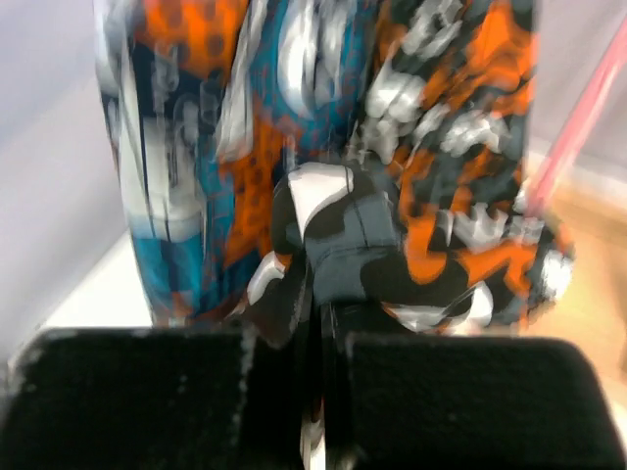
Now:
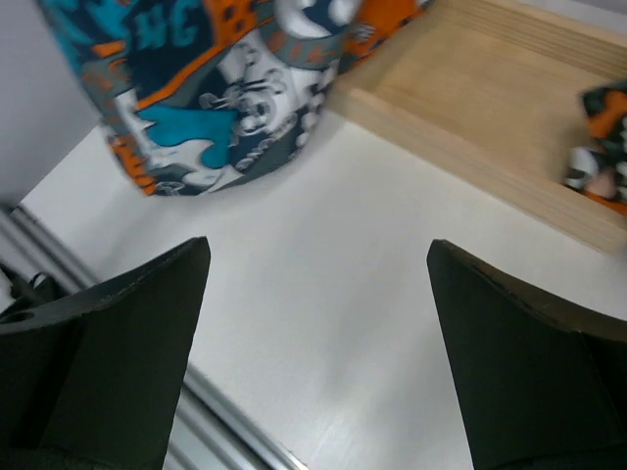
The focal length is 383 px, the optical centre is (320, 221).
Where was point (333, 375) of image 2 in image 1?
out of view
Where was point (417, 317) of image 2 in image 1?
out of view
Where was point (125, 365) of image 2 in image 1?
on the gripper
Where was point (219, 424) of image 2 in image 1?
out of view
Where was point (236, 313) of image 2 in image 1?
out of view
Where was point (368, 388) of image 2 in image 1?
out of view
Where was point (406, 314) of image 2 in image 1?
out of view
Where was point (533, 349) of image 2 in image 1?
on the gripper
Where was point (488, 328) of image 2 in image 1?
on the gripper
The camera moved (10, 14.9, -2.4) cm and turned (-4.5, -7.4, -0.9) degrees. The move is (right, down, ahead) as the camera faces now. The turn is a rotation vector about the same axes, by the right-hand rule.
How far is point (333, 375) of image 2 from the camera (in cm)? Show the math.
In image 1: out of view, so can't triangulate
Estimated depth ≈ 40.2 cm
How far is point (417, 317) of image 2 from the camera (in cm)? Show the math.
In image 1: out of view, so can't triangulate
Estimated depth ≈ 41.5 cm
